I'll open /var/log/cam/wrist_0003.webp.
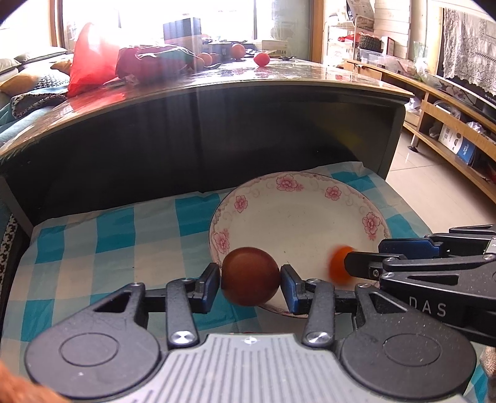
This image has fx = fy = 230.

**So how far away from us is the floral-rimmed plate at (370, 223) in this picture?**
0.226 m

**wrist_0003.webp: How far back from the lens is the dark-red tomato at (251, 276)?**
0.131 m

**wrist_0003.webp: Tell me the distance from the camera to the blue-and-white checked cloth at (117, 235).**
0.248 m

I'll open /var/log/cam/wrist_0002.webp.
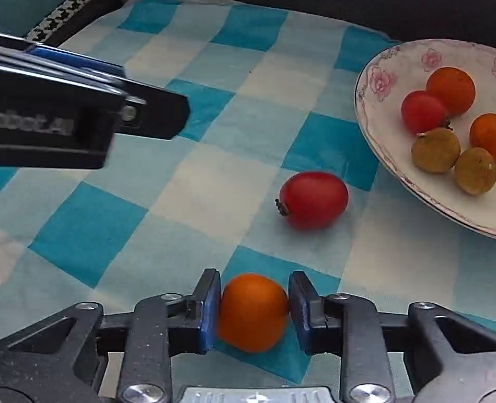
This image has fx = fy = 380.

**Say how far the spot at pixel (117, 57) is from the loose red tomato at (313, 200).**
0.237 m

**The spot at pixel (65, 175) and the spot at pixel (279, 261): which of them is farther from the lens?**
the spot at pixel (65, 175)

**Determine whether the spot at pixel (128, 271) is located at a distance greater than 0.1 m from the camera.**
yes

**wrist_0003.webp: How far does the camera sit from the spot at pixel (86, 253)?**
0.228 m

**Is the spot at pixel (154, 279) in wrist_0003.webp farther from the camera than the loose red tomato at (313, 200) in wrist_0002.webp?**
yes

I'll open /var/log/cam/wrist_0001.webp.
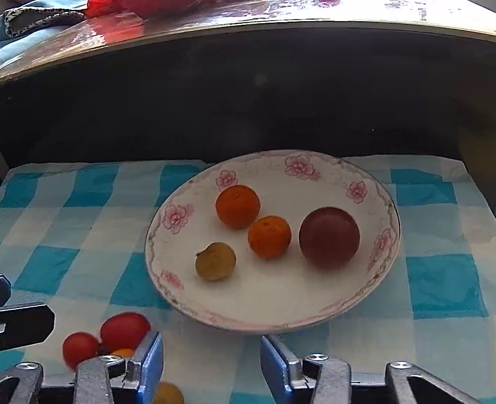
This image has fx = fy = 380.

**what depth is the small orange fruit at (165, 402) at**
0.186 m

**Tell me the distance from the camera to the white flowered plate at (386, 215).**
0.258 m

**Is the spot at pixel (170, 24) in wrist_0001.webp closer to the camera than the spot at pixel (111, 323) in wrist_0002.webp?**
no

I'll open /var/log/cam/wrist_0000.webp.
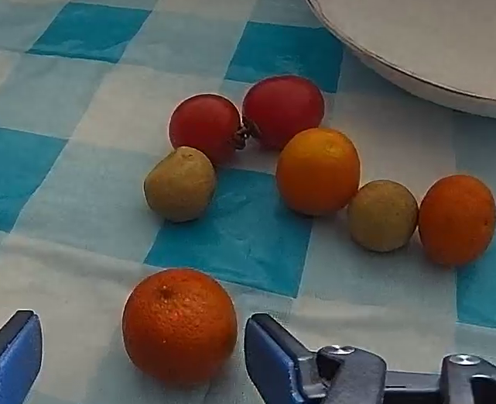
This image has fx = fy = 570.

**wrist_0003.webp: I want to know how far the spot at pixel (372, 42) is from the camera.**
1.180 m

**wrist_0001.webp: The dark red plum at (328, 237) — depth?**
0.244 m

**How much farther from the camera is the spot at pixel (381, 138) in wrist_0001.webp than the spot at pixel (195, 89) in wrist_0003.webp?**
0.140 m

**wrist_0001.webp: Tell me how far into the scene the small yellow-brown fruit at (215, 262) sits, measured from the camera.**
0.258 m

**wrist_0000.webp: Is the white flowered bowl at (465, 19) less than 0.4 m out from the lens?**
yes

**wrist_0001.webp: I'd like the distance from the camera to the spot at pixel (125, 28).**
0.377 m

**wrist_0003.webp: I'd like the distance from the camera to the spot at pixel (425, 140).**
0.883 m

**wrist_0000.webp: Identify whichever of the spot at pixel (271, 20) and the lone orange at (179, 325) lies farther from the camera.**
the spot at pixel (271, 20)

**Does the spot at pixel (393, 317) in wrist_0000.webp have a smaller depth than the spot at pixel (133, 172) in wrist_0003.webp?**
yes

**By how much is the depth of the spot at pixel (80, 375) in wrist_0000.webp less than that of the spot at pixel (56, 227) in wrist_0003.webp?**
0.070 m

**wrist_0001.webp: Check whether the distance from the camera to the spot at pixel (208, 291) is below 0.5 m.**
yes

